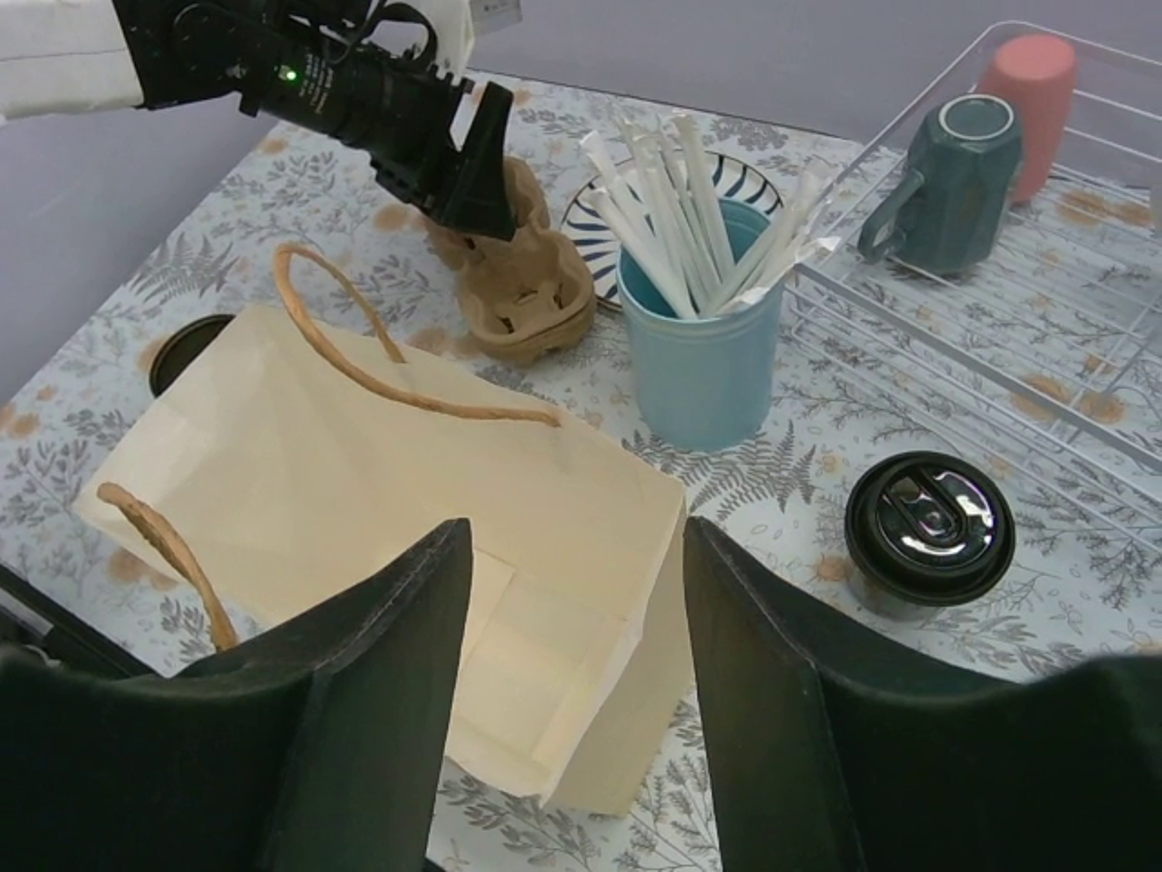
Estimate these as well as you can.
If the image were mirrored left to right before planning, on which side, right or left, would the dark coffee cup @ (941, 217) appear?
left
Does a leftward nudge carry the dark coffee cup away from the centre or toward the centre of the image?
toward the centre
